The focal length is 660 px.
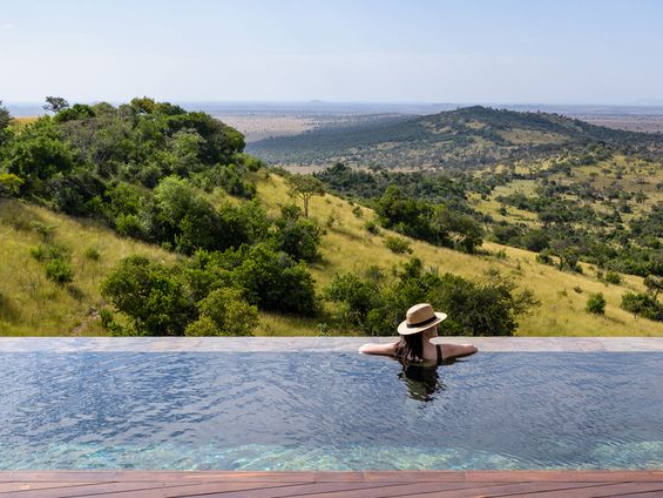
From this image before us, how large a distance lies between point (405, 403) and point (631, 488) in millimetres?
2753

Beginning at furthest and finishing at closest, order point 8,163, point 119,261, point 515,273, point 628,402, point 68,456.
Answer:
point 515,273 > point 8,163 > point 119,261 > point 628,402 > point 68,456

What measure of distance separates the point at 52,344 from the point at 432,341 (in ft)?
15.8

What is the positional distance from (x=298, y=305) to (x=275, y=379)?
17247mm

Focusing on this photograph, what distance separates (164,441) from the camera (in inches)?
250

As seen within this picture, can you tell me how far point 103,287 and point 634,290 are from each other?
112ft

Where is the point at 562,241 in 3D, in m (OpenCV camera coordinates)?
(22.88, -0.75, 64.57)

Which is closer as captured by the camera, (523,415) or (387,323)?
(523,415)

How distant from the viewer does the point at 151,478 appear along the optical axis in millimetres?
5175

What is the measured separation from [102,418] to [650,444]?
542 centimetres

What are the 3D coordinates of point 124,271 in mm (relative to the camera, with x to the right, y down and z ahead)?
(-5912, 657, 19424)

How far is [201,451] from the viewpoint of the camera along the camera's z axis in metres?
6.13

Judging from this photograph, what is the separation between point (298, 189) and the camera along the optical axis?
152 feet

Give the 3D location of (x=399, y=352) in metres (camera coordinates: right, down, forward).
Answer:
(0.86, 1.32, 8.38)

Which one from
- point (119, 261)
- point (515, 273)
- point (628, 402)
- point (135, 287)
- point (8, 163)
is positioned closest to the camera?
point (628, 402)

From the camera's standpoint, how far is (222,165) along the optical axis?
162 ft

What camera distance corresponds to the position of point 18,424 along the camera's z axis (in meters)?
6.72

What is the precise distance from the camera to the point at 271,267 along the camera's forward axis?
25.0 meters

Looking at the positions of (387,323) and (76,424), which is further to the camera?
(387,323)

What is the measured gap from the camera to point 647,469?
569 centimetres

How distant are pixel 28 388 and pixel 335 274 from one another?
2446cm

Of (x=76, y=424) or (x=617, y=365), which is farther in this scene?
(x=617, y=365)

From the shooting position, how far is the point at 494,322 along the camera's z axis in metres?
23.4
